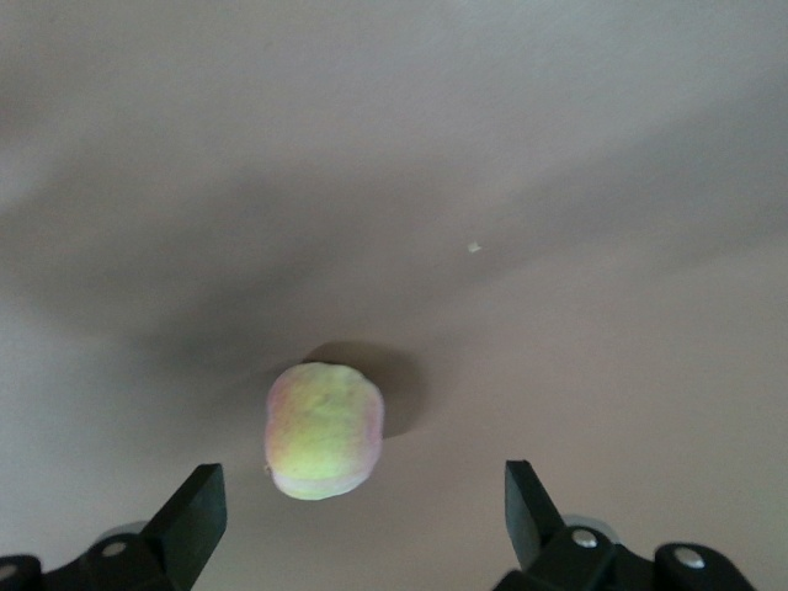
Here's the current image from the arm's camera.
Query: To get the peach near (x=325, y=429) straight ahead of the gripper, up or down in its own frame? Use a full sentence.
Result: For pointing at the peach near (x=325, y=429), the required vertical shift in the tool frame is down.
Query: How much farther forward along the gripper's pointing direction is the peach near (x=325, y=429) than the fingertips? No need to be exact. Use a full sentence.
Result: The approach depth from the fingertips to the peach near (x=325, y=429) is about 10 cm.
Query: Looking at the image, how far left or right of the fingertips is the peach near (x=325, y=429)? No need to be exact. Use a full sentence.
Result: The side-to-side move that centers the gripper on the peach near (x=325, y=429) is 3 cm to the left.
